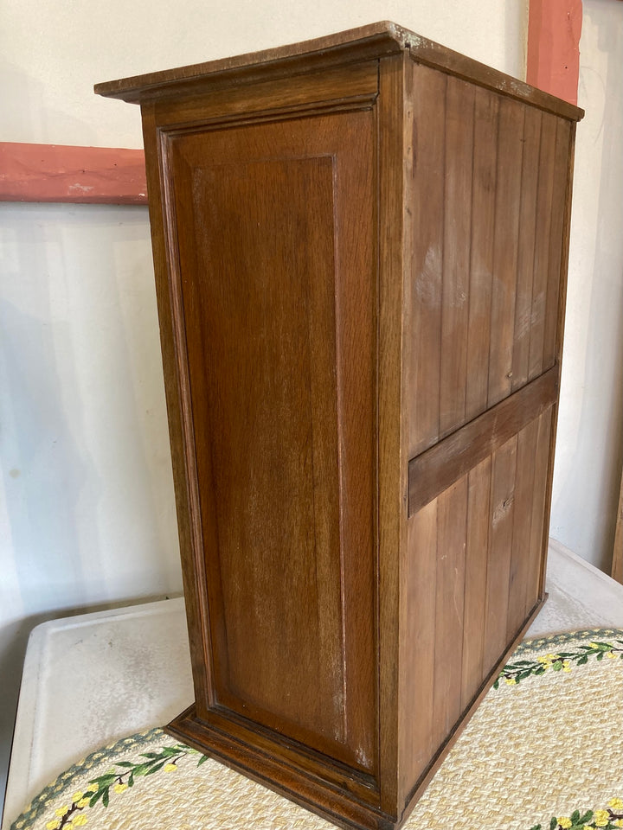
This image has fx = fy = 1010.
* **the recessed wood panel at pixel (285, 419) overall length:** 18.6in
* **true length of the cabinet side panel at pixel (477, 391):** 22.4in
